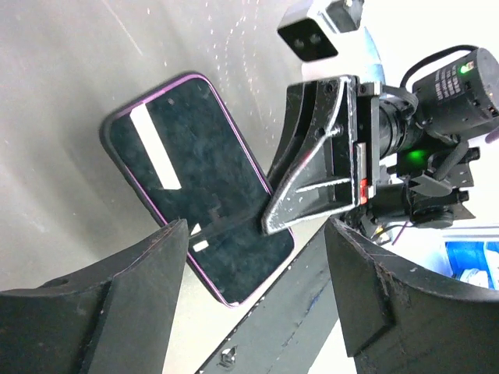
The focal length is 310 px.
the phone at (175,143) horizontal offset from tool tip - left by 4.7cm
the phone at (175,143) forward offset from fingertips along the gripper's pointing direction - 5.4cm
